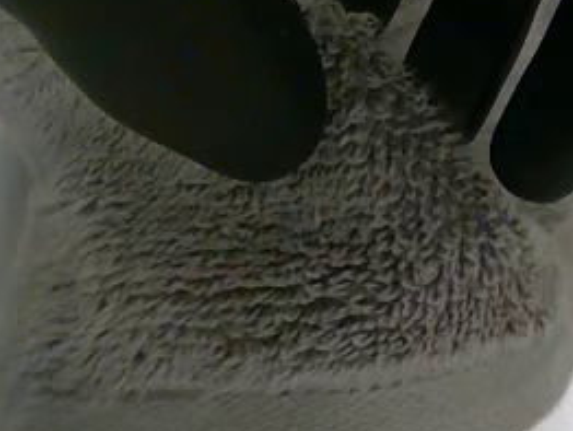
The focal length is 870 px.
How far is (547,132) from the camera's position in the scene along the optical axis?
0.128m

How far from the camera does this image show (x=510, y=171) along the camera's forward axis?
13.1 cm

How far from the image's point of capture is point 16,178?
163 mm

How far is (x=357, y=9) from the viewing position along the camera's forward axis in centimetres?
13.8

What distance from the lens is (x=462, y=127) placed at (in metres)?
0.134
